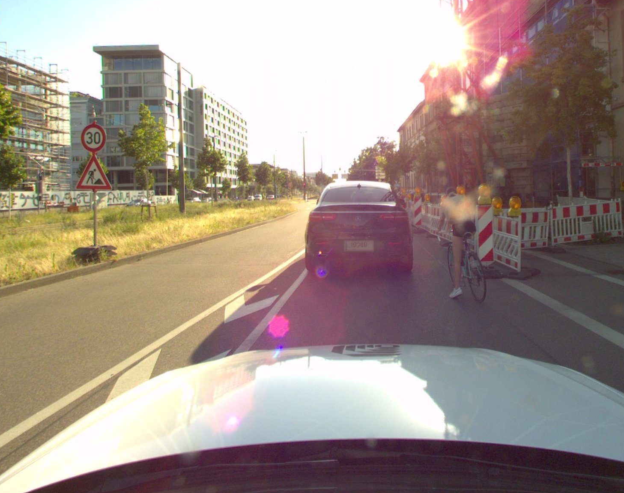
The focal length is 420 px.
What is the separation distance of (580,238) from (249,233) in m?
10.8

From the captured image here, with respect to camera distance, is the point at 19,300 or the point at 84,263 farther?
the point at 84,263

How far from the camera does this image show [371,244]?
7.16m

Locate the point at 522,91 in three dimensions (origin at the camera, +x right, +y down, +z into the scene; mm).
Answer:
(6004, -4325, 10727)

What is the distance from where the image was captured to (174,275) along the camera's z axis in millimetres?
8086

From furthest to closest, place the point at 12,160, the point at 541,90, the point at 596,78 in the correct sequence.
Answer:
1. the point at 12,160
2. the point at 541,90
3. the point at 596,78

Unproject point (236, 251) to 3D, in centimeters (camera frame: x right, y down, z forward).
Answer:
(-186, 6, 1101)

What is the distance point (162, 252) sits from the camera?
1099cm

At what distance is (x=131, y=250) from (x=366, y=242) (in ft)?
20.6

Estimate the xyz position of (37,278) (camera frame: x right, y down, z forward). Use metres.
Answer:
(-4.45, 0.45, 7.56)

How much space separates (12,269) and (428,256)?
322 inches

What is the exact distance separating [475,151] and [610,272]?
776 centimetres

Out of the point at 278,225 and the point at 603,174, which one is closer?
the point at 603,174

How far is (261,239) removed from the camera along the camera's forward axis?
45.0 ft

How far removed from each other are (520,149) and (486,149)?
144 cm

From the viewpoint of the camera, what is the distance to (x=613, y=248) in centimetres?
920

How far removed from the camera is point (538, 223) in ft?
31.6

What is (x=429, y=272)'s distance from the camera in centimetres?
782

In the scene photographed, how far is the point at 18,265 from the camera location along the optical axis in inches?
359

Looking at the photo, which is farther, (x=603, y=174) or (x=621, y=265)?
(x=603, y=174)

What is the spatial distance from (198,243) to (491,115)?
12139 millimetres

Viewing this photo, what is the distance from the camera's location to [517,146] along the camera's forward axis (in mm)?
14868

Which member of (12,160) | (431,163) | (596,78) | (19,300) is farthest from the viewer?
(12,160)
